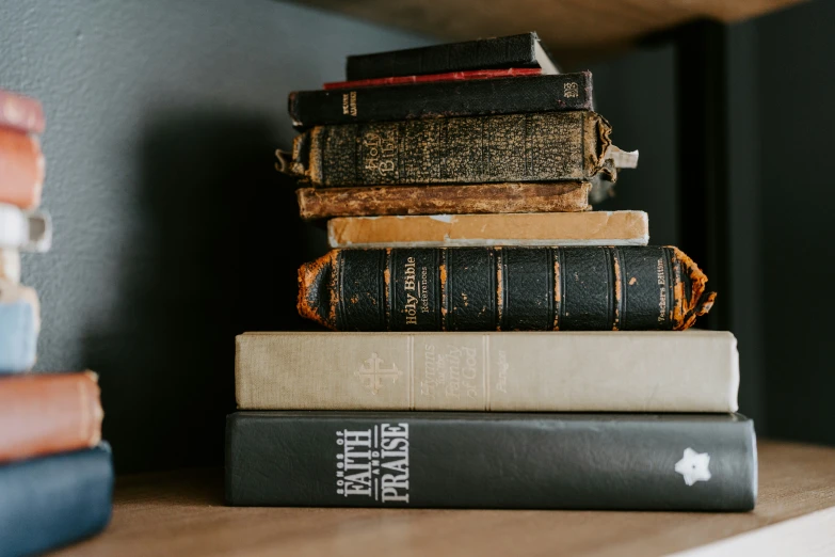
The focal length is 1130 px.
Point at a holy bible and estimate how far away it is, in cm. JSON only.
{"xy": [506, 290], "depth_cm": 47.3}
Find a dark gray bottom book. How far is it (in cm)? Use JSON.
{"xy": [491, 459], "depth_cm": 44.8}
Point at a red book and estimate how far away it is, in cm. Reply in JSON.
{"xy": [438, 78], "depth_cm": 50.6}
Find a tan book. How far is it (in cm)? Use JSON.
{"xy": [486, 369], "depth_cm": 45.7}
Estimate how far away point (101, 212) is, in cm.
52.4
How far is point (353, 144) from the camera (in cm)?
50.0
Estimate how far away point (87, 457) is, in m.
0.411
